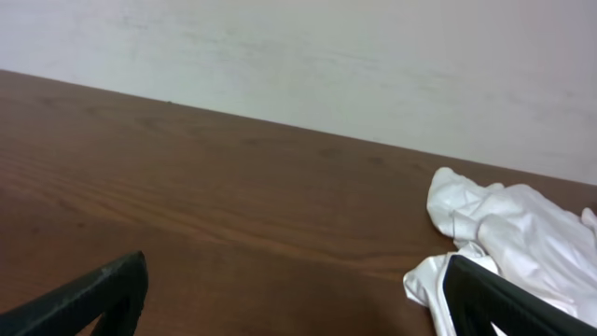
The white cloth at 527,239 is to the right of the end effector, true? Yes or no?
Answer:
Yes
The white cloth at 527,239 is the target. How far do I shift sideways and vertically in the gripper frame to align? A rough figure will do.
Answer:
28 cm to the right / 16 cm down
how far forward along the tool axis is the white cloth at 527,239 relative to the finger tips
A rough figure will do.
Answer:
22 cm
